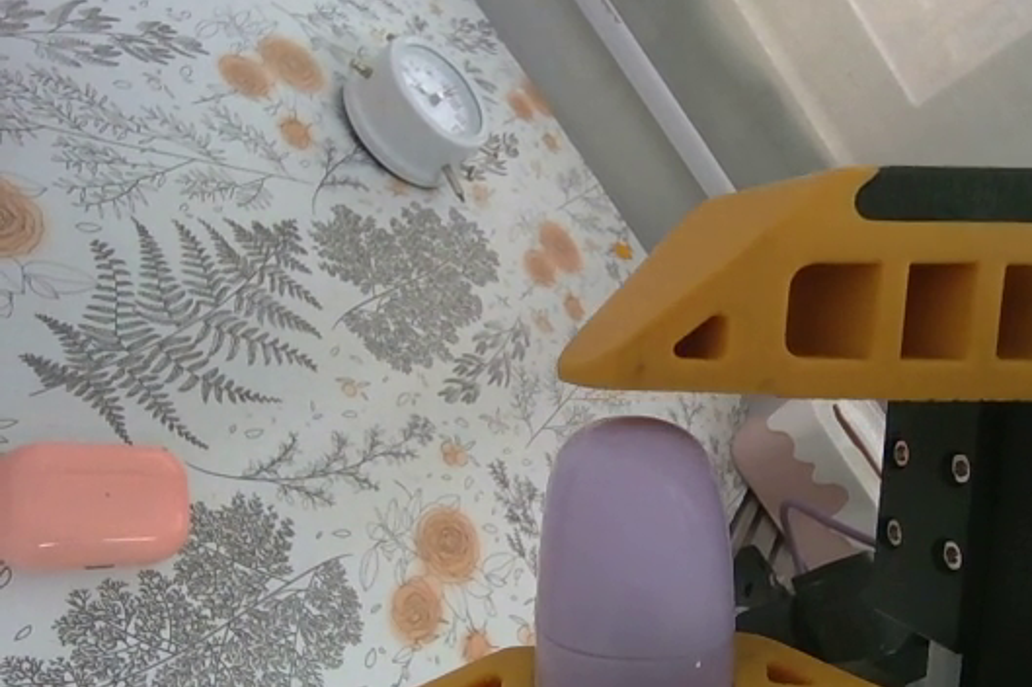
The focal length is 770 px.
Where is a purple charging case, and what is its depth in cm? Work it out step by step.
Location: (635, 596)
Edge pixels: (537, 636), (732, 636)
Size in the image = 732 - 537 = 195 px
Real size: about 1.9 cm
Distance = focal length * real size / size in the image = 770 * 1.9 / 195 = 7.5 cm
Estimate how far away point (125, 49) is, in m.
0.377
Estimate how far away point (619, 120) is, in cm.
77.4
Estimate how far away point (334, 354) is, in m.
0.392
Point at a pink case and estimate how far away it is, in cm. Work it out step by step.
Location: (88, 504)
Edge pixels: (95, 445), (95, 568)
Size in the image = 568 - 445 = 123 px
Real size: about 4.3 cm
Distance = focal length * real size / size in the image = 770 * 4.3 / 123 = 26.9 cm
